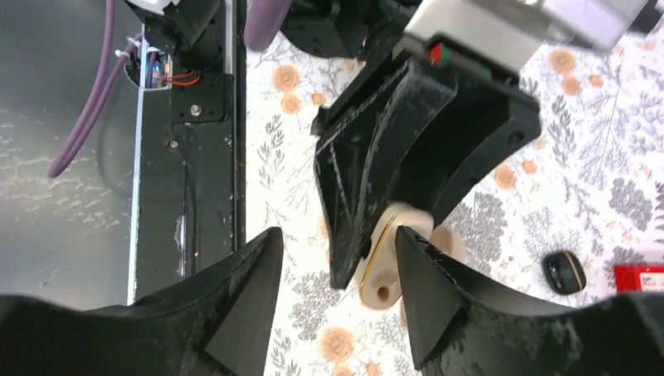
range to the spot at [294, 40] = 10.7 in
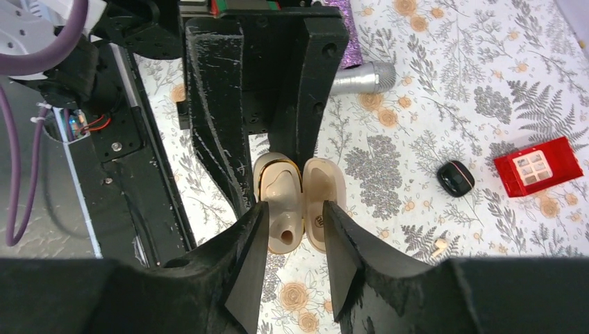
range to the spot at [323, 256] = 17.6 in
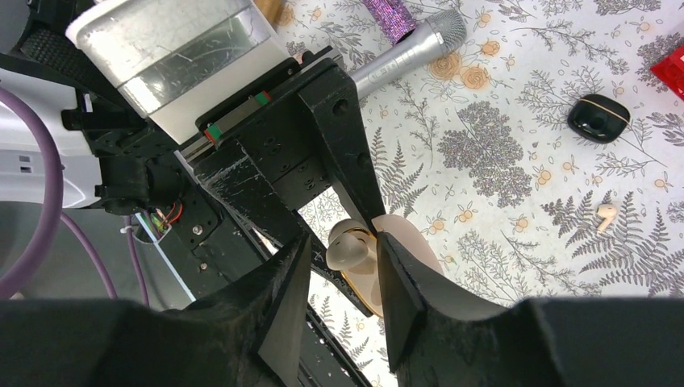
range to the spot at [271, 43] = 5.4 in
